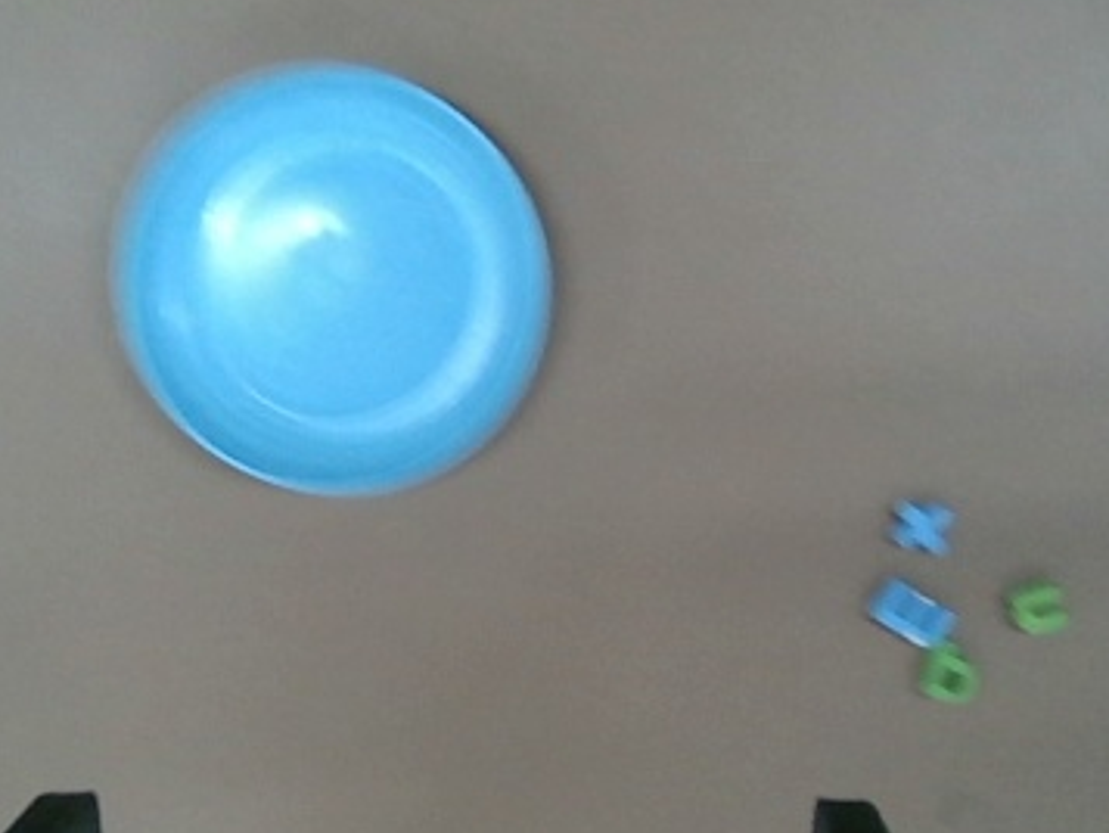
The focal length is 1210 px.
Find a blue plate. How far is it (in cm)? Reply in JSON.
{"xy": [330, 256], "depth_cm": 58.7}
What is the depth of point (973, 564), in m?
0.63
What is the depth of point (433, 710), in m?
0.62
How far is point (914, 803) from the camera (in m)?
0.64
